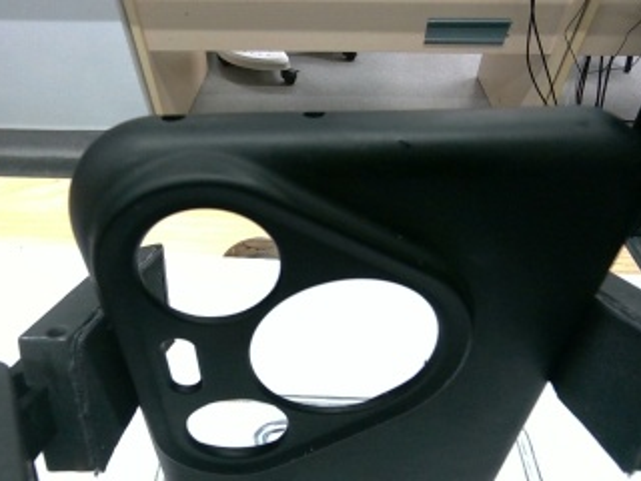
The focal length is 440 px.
how far away is the black phone case at pixel x=351, y=301 from the camera in this shot
Give it in cm. No need to be exact. Tell me briefly.
Its depth is about 24 cm.

The point at x=11, y=67 is it farther from camera than the point at x=181, y=87? Yes or no?
No

Please report the distance between the lens and the point at x=579, y=331. Give it in cm. No need to be exact. Tell me briefly.
The camera is 8 cm from the point at x=579, y=331.

Tell me the distance from the viewpoint to the point at x=1, y=111. Give it in cm. No need to be exact. Tell me briefly.
That's 134 cm.

